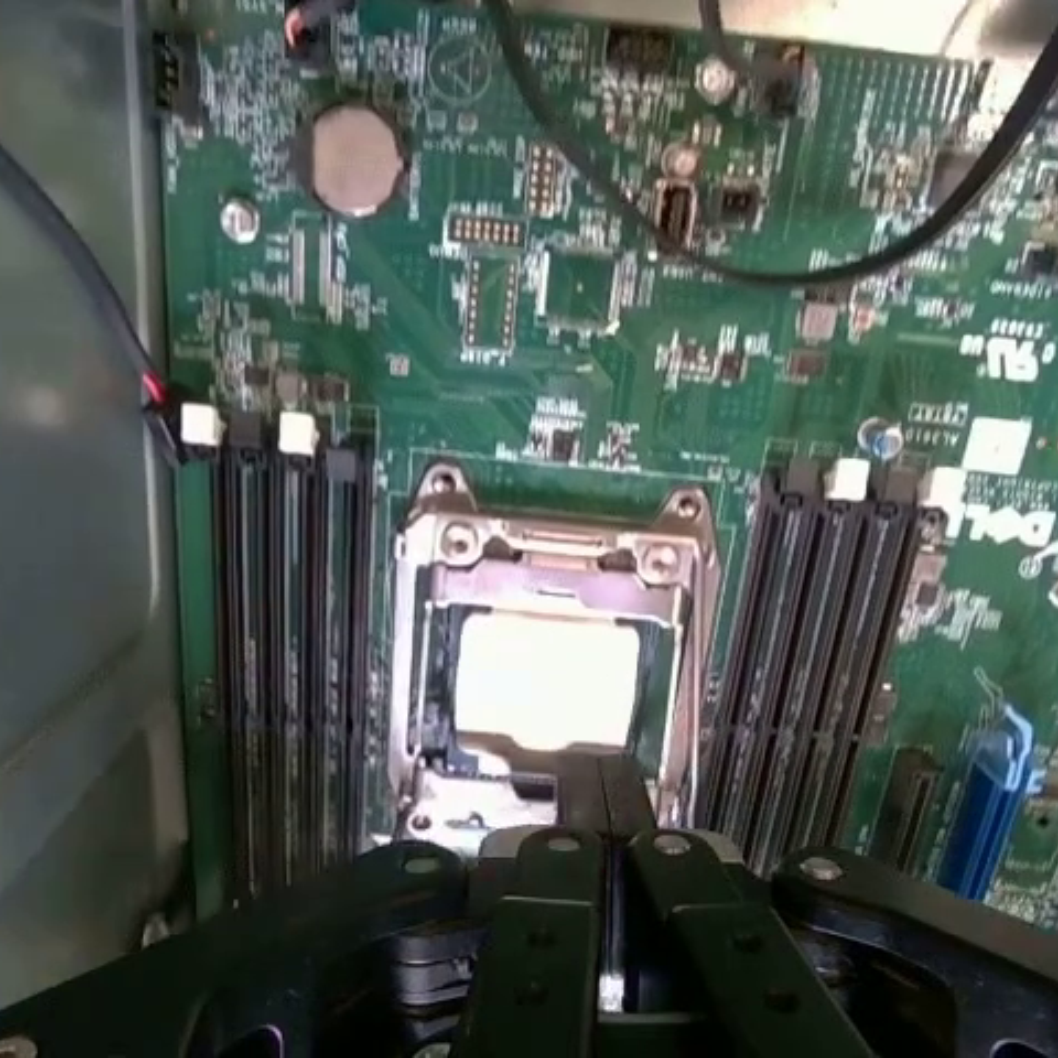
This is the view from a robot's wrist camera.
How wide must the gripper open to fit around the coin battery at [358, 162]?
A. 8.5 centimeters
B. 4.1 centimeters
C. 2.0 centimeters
C
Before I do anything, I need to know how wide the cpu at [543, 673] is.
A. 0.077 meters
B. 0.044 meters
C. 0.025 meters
B
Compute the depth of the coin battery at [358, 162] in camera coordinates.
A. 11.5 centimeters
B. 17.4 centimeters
B
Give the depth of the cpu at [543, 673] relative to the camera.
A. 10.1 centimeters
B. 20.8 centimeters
B
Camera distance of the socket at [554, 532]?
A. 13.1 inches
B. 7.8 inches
B
